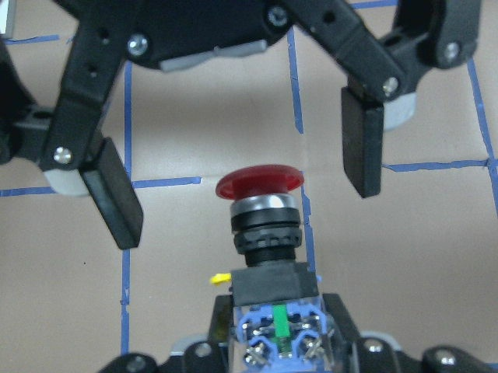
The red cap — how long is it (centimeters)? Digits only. 3.9
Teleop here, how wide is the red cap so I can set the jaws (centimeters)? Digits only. 1.3
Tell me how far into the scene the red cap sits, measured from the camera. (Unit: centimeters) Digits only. 15.9
